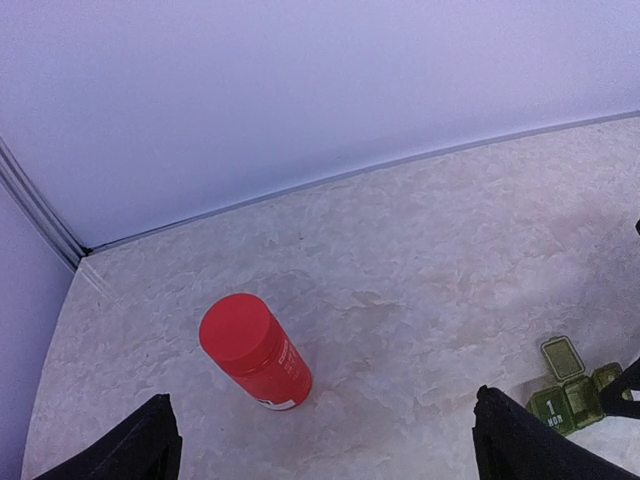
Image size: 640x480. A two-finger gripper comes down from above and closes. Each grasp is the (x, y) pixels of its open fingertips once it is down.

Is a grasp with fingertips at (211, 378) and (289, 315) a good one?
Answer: Yes

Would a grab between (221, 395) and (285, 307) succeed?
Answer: Yes

